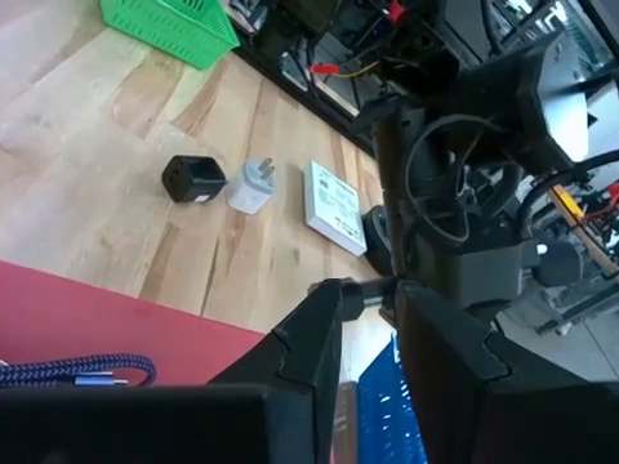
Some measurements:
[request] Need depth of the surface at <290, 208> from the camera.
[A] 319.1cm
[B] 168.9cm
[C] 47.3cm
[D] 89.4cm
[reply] C
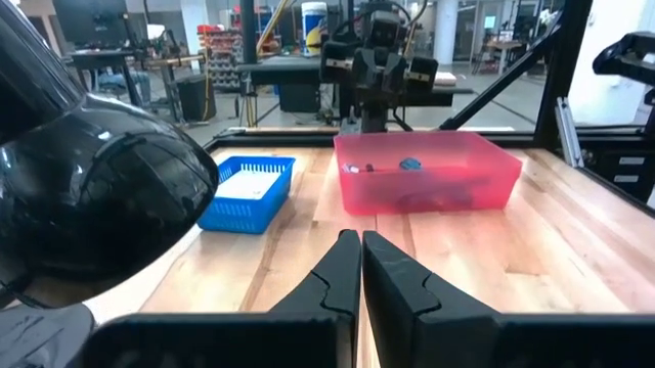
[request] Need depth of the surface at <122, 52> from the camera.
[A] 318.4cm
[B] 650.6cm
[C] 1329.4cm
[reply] A
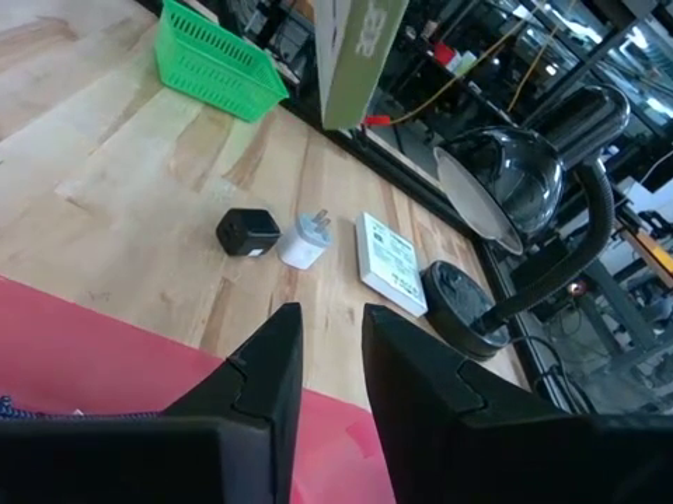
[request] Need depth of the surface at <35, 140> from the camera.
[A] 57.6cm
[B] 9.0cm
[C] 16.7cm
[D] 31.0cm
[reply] D
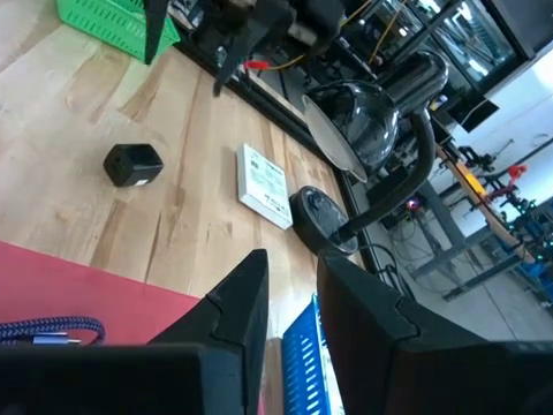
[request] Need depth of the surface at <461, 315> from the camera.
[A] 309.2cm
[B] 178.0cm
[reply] A
